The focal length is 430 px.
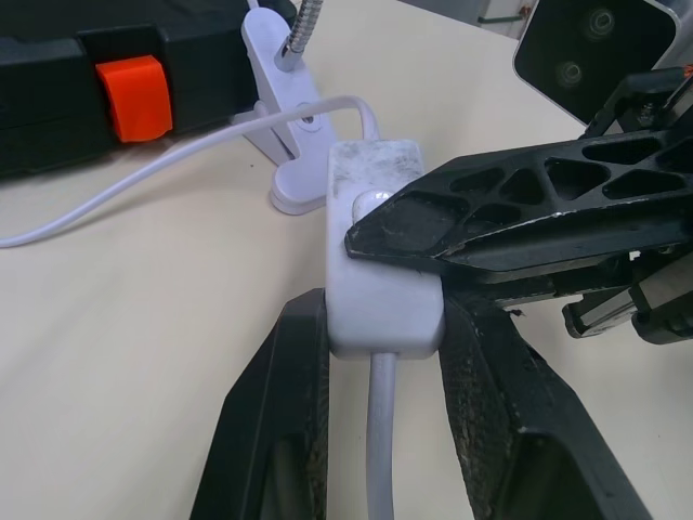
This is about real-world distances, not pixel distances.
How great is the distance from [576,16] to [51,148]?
0.235 m

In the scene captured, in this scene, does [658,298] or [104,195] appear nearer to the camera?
[658,298]

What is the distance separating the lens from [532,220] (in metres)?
0.081

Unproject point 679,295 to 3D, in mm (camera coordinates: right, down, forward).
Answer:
(73, 7, 92)

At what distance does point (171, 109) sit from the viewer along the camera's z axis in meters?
0.239

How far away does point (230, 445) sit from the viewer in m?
0.059

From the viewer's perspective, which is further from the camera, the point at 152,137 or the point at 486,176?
the point at 152,137

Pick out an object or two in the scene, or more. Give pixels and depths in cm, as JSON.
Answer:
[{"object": "white oblong switch", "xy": [376, 307], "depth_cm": 8.3}]

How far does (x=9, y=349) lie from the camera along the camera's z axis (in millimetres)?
165

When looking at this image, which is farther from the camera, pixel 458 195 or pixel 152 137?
pixel 152 137

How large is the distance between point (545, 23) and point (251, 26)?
0.160 m

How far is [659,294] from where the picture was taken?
0.097m

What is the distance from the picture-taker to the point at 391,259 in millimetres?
86

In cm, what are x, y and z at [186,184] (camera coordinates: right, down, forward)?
(-9.0, -4.3, 23.9)

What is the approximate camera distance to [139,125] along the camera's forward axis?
227mm

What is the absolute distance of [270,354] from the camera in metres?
0.071

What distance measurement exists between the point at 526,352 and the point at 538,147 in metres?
0.045
